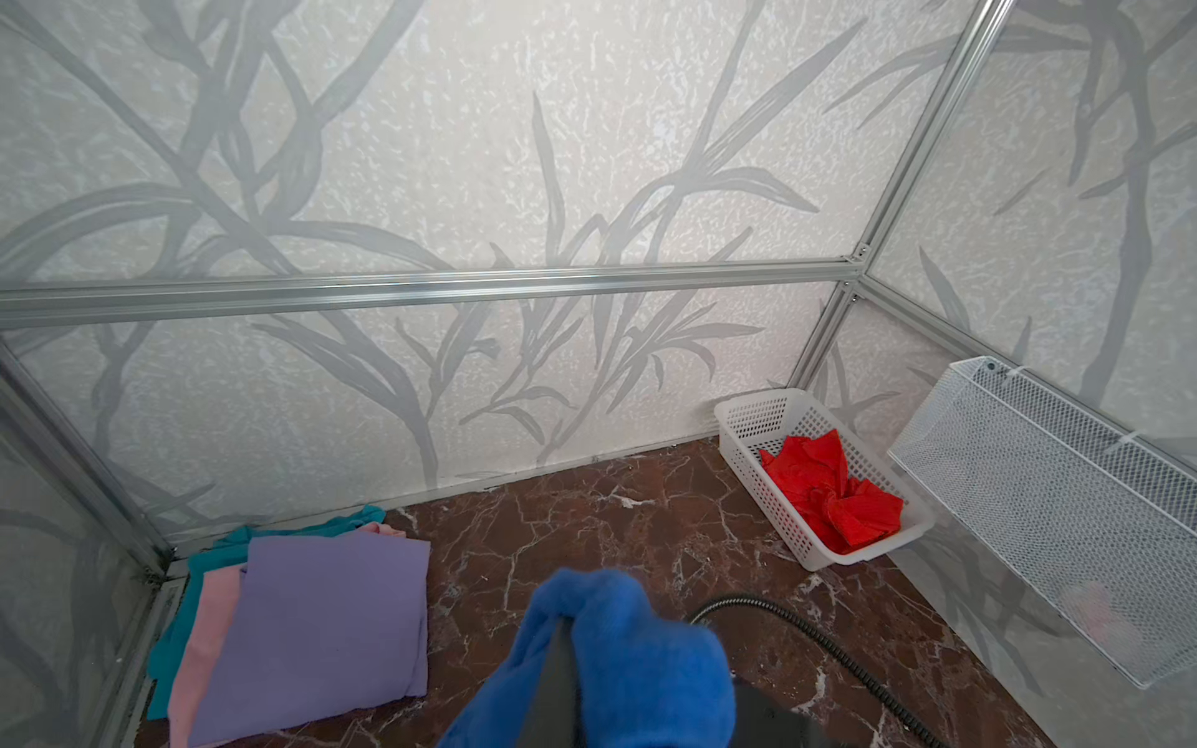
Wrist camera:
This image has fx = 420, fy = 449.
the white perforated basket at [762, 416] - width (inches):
14
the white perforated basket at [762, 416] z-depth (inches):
37
